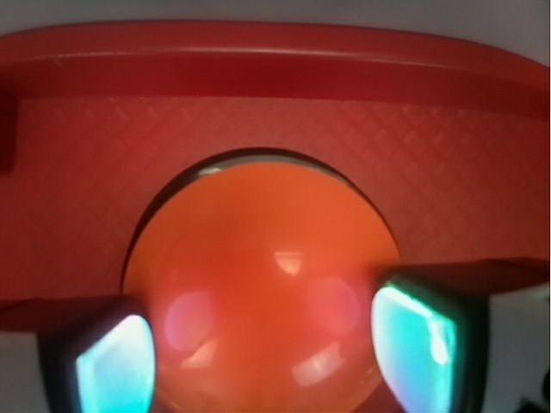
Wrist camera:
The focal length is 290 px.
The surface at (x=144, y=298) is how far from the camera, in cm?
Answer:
The depth is 6.6 cm.
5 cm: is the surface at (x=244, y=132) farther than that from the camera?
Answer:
Yes.
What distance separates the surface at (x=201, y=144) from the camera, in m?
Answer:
Somewhere near 0.100 m.
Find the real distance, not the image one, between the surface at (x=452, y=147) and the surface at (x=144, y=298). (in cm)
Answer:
They're about 11.7 cm apart.
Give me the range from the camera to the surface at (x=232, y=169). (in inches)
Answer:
2.6 in.
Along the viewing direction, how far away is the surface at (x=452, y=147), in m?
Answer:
0.105 m.
